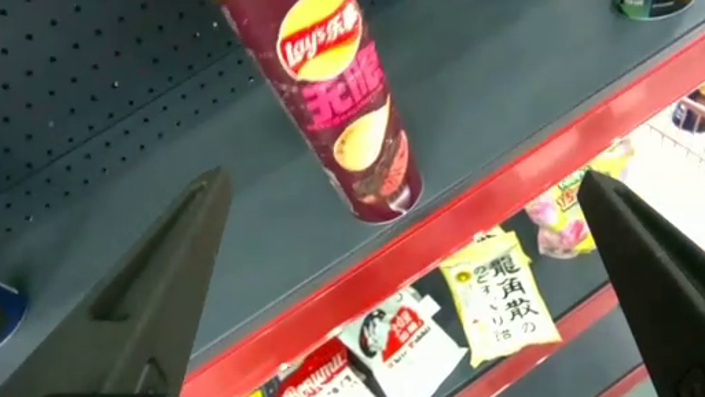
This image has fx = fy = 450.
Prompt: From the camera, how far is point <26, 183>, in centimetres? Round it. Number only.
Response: 51

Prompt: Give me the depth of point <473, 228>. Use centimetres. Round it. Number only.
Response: 36

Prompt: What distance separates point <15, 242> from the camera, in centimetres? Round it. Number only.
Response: 54

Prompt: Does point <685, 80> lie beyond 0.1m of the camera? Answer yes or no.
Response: Yes.

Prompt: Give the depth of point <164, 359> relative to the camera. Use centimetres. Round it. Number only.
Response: 9

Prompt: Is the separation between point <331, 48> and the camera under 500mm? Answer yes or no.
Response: Yes.

